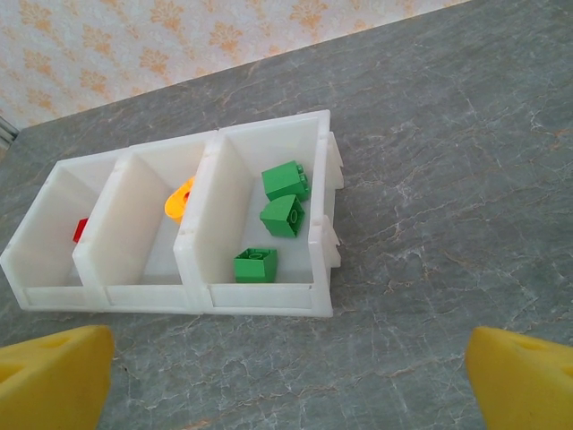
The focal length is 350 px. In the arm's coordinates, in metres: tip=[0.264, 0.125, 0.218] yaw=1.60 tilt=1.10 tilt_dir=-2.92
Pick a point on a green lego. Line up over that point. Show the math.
Green lego: at (255, 264)
Spot straight below the gripper: (392, 414)
Error right in the image ≈ -0.098 m
Error up in the image ≈ 0.119 m
Image right, in the arm's axes = (cos(yaw), sin(yaw)) = (cos(1.60), sin(1.60)) = (-0.029, 1.000)
Image up, in the arm's axes = (-sin(yaw), cos(yaw)) = (-1.000, -0.029)
Move = error right × image right + error up × image up = -0.098 × (-0.029, 1.000) + 0.119 × (-1.000, -0.029) = (-0.116, -0.101) m
New position = tip + move = (0.264, 0.125) + (-0.116, -0.101) = (0.148, 0.024) m
Distance to move = √((-0.116)² + (-0.101)²) = 0.154 m
Lined up before the move (within 0.02 m)? 0.154 ≥ 0.02, so no
